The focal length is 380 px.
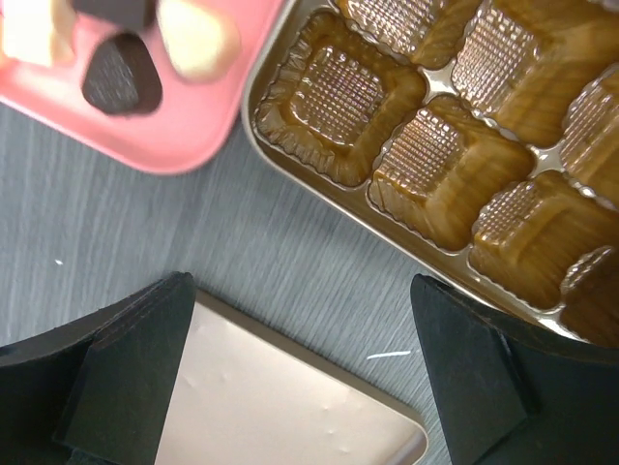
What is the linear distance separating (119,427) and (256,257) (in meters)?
0.110

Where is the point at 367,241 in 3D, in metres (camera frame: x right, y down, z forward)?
(0.028, 0.003, 0.187)

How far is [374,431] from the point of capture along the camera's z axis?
0.232 m

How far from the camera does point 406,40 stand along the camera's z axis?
0.476ft

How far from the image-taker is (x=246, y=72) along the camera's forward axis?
0.154 metres

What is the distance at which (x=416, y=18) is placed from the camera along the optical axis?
14.1cm

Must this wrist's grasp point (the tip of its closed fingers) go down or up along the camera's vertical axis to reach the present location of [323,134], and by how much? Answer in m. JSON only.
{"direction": "up", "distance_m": 0.061}

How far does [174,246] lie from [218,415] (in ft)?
0.375

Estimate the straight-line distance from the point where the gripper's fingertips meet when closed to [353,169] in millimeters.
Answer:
54

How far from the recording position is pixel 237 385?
0.224 meters

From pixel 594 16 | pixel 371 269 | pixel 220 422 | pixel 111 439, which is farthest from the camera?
pixel 220 422

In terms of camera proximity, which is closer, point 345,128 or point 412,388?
point 345,128

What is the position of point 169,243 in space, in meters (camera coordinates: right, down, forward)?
(-0.072, 0.005, 0.194)

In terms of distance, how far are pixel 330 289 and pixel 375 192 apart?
60 mm

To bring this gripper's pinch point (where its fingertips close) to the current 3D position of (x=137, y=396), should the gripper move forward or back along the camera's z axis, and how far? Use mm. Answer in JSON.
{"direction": "back", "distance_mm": 49}

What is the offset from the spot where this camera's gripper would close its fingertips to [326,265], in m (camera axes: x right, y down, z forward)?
(0.011, -0.002, 0.044)

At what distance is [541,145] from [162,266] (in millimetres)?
187

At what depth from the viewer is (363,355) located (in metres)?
0.213

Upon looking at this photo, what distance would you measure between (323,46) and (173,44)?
5.7cm

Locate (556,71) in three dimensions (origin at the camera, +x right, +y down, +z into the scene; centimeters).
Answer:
(9.5, -6.3, 14.6)

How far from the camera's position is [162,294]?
0.119m

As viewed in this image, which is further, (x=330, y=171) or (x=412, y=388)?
(x=412, y=388)

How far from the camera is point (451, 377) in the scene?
110 mm

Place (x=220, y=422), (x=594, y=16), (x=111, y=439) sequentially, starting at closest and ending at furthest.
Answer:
1. (x=111, y=439)
2. (x=594, y=16)
3. (x=220, y=422)

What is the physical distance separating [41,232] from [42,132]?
53 millimetres

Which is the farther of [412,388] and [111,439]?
[412,388]

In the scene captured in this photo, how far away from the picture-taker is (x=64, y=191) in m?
0.187
